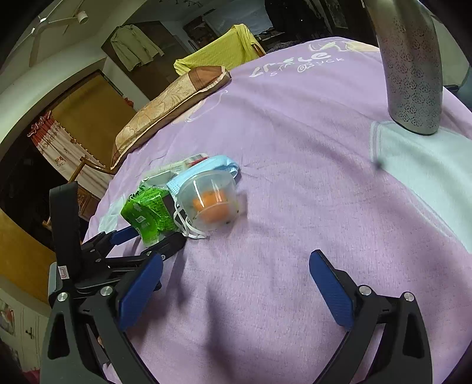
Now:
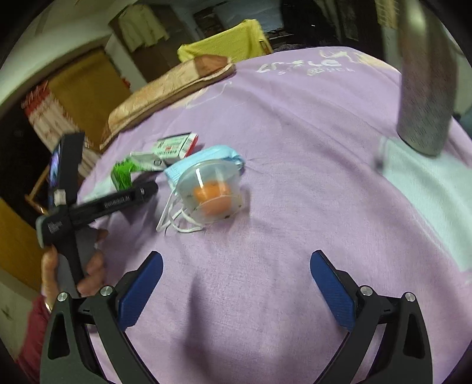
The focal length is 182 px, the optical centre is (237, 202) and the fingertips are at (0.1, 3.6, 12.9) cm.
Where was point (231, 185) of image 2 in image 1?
[226, 192]
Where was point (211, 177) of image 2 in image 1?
[207, 187]
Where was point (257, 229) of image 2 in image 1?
[255, 231]
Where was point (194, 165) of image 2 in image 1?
[191, 177]
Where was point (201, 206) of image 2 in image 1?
[199, 215]
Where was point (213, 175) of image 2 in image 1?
[210, 185]
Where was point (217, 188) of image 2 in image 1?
[213, 196]
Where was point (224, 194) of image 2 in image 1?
[220, 201]
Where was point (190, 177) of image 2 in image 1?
[188, 188]
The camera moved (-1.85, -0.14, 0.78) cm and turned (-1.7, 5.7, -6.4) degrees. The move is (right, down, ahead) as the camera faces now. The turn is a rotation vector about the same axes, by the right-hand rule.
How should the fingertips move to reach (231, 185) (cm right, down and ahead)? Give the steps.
Same point in image 1: (226, 192)
Lens distortion: small
Corrected for the turn = (226, 192) rotated by (1.7, -5.7, 6.4) degrees = (209, 184)
Parallax in x = 209 − 231 = -22 px
Pixels from centre = 209 − 237 = -28 px
Depth = (focal length × move right − pixels from centre × move ahead) / parallax = (182 × (-1.85) − (-28) × 0.78) / (-22) = (-336.7 − (-21.84)) / (-22) = -314.86 / (-22) = 14.3 cm
Right of the camera = (x − centre x) × depth / focal length = (231 − 237) × 14.3 / 182 = -0.5 cm
Down from the camera = (y − centre y) × depth / focal length = (185 − 202) × 14.3 / 182 = -1.3 cm
Offset = (right, down, depth) − fingertips = (-0.5, -1.3, 14.3) − (0.1, 3.6, 12.9) = (-0.6, -4.9, 1.4) cm
Between the fingers? no
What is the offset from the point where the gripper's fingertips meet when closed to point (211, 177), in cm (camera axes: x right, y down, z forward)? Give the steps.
Same point in image 1: (207, 187)
Lens distortion: small
Corrected for the turn = (207, 187) rotated by (1.7, -5.7, 6.4) degrees = (190, 177)
Parallax in x = 190 − 211 = -21 px
Pixels from centre = 190 − 237 = -47 px
Depth = (focal length × move right − pixels from centre × move ahead) / parallax = (182 × (-1.85) − (-47) × 0.78) / (-21) = (-336.7 − (-36.66)) / (-21) = -300.04 / (-21) = 14.3 cm
Right of the camera = (x − centre x) × depth / focal length = (211 − 237) × 14.3 / 182 = -2.0 cm
Down from the camera = (y − centre y) × depth / focal length = (177 − 202) × 14.3 / 182 = -2.0 cm
Offset = (right, down, depth) − fingertips = (-2.0, -2.0, 14.3) − (0.1, 3.6, 12.9) = (-2.1, -5.6, 1.4) cm
Between the fingers? no
